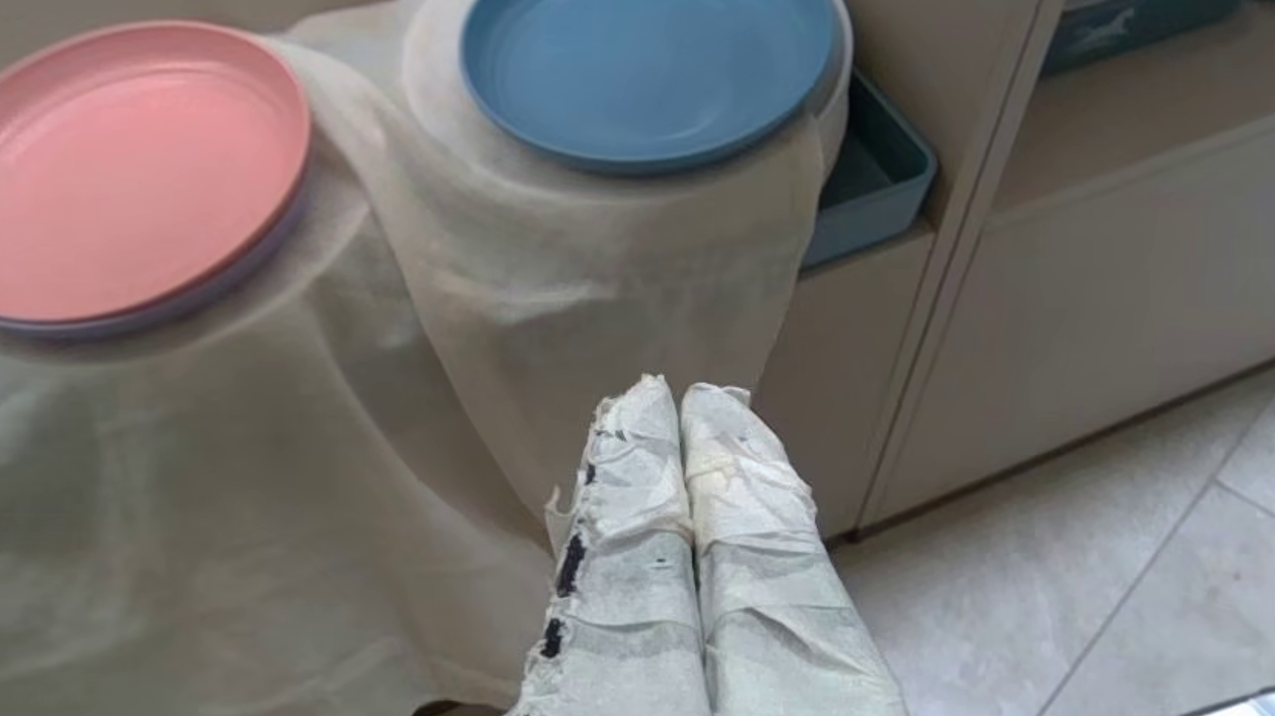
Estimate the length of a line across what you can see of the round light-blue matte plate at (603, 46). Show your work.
Real size: about 19.7 cm
Opposite edges: (462, 46), (834, 46)
Apparent size = 834 - 462 = 372 px
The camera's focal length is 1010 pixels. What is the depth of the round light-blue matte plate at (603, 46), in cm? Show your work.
Distance from the camera = focal length * real size / apparent size = 1010 * 19.7 / 372 = 53.5 cm
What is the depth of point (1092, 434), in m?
0.96
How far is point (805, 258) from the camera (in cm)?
55.0
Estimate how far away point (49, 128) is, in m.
0.52
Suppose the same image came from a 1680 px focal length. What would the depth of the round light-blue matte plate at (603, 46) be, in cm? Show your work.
Distance from the camera = focal length * real size / apparent size = 1680 * 19.7 / 372 = 89.0 cm
